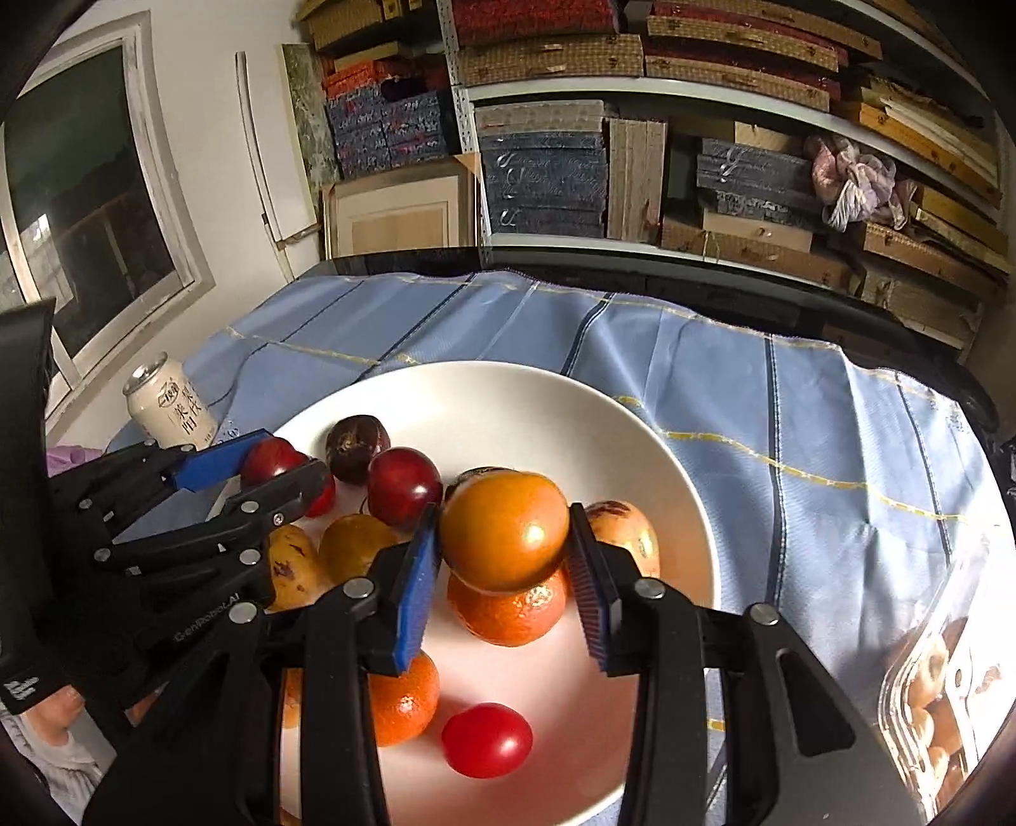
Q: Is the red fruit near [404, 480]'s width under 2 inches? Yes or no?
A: Yes.
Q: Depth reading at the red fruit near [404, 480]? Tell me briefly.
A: Somewhere near 6.9 inches.
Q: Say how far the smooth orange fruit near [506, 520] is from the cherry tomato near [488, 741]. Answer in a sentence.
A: My estimate is 3.1 inches.
